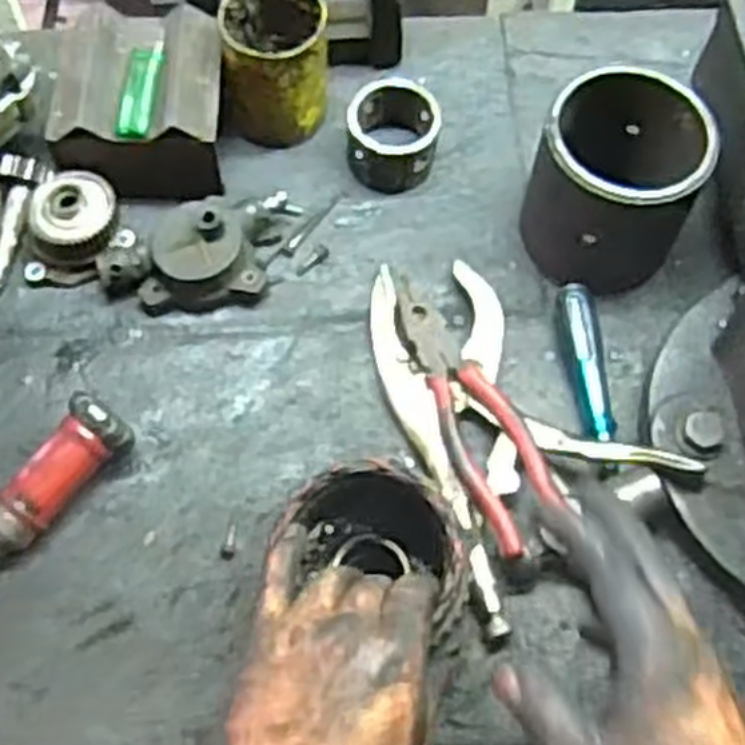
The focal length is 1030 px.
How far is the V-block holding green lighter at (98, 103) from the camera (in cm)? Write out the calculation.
Edges: (178, 6), (178, 201)
Real size: about 14.6 cm
Size in the image = 201 - 6 = 195 px
Distance = focal length * real size / size in the image = 1030 * 14.6 / 195 = 77.1 cm
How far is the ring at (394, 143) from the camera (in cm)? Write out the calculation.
Edges: (394, 76), (394, 195)
Real size: about 9.1 cm
Size in the image = 195 - 76 = 119 px
Distance = focal length * real size / size in the image = 1030 * 9.1 / 119 = 78.8 cm
